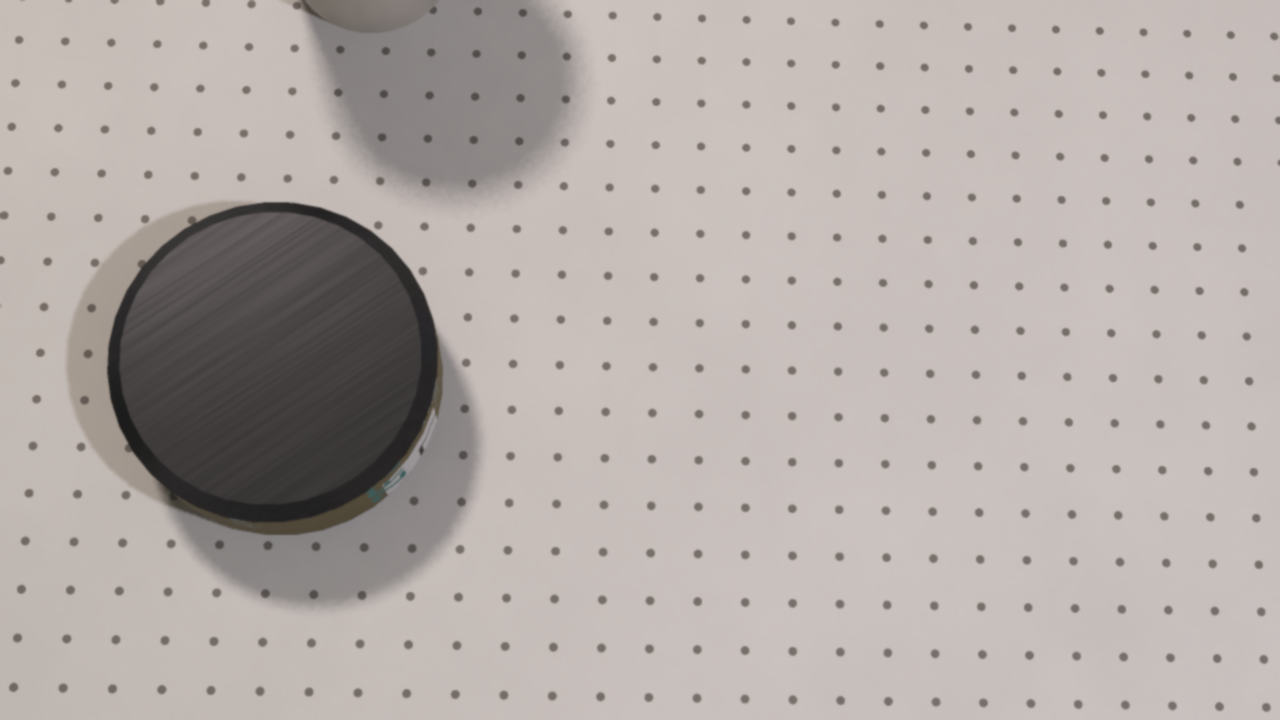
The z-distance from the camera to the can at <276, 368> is fifty-one centimetres.
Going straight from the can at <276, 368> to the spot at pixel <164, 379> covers three centimetres.
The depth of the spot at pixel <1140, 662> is fifty-four centimetres.
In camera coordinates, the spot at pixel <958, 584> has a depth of fifty-four centimetres.
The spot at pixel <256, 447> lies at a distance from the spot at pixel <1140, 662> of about twenty-four centimetres.
